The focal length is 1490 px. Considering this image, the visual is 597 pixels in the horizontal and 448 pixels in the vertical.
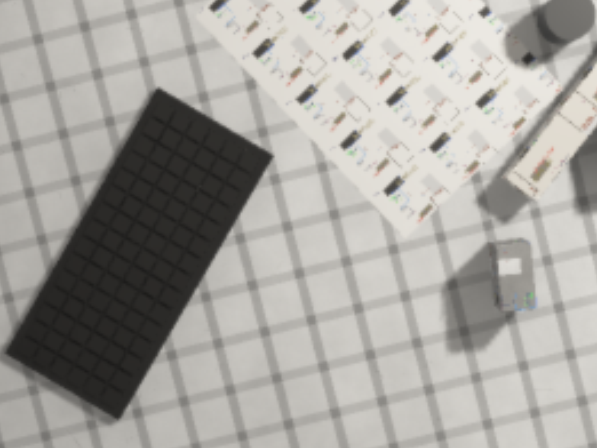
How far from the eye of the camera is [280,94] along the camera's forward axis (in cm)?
144.7

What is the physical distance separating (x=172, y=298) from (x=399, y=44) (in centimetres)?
32.9

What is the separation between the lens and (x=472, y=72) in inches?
56.65

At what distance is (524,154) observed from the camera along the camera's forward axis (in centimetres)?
139.3

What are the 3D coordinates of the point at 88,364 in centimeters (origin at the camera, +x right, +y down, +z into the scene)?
(-20.5, 13.7, 144.9)

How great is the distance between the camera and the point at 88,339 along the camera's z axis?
1451 mm

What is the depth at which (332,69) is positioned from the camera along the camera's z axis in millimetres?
1444

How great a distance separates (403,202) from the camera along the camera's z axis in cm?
144.7

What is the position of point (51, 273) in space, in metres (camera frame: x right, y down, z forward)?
(-0.241, 0.048, 1.451)

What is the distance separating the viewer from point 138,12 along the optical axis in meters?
1.45

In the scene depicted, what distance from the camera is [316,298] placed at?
1455 millimetres
